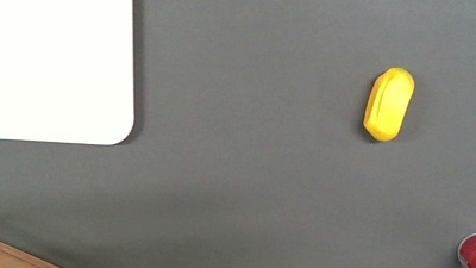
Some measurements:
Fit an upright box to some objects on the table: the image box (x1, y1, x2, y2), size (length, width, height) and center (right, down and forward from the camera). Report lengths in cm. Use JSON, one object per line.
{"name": "yellow block", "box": [363, 68, 414, 141], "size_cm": [7.9, 4.0, 4.7], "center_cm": [16.6, -3.5, 50.9]}

